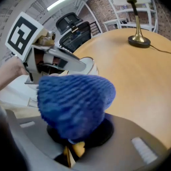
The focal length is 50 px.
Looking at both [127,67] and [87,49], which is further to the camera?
[87,49]

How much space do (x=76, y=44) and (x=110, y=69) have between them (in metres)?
0.770

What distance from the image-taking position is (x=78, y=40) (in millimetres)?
592

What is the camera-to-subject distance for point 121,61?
16.7 cm

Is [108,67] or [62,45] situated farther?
[62,45]

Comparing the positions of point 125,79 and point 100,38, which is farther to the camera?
point 100,38

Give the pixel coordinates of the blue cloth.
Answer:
[75, 103]

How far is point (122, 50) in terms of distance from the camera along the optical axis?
0.183 meters

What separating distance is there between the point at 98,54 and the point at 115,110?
0.289 meters

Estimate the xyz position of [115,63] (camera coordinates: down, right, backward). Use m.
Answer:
(-0.085, 0.122, -0.177)

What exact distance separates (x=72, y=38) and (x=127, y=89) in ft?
2.650

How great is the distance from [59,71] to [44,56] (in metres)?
0.064

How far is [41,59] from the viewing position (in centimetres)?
7.4

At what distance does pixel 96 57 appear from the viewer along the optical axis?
0.256m

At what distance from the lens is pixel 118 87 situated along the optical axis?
138 millimetres

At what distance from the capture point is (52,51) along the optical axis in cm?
7.4

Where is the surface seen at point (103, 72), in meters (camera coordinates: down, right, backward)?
(-0.049, 0.069, -0.191)

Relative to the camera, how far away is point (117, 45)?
0.699 feet
